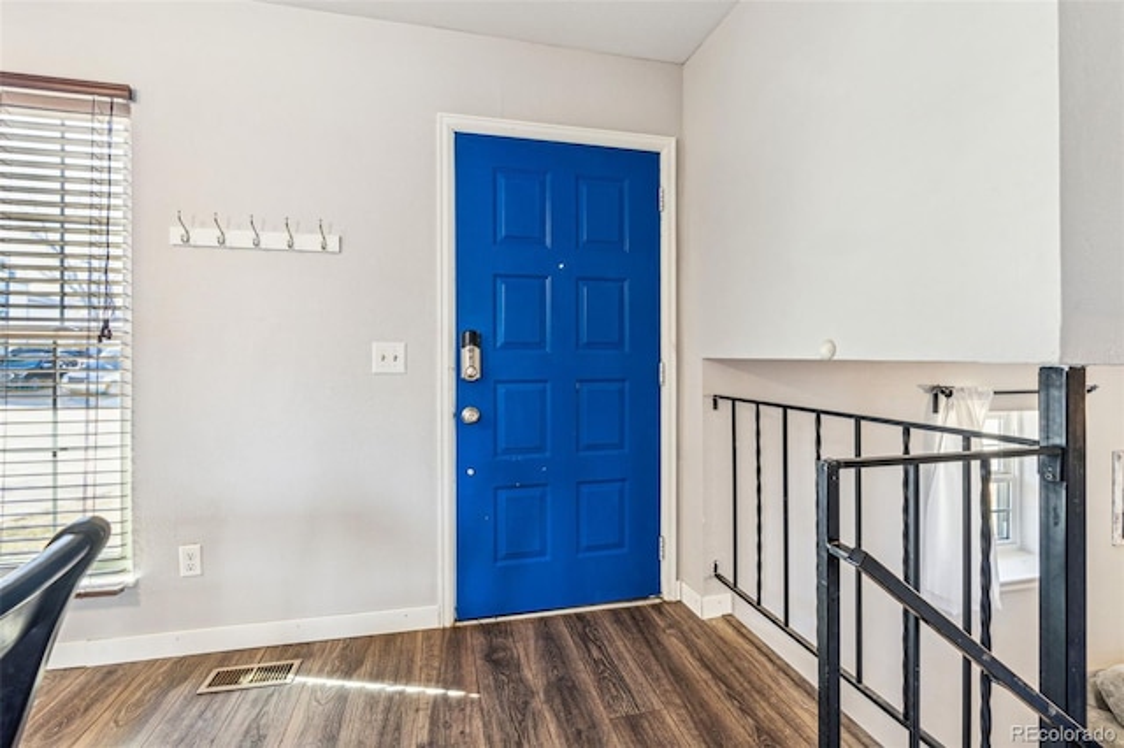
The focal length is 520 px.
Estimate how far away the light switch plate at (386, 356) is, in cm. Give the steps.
Opposite edges: (371, 358), (406, 358)
Real span: about 14.5 cm
Span in the image = 406 - 371 = 35 px
Distance from the camera = focal length * real span / span in the image = 520 * 14.5 / 35 = 215.4 cm
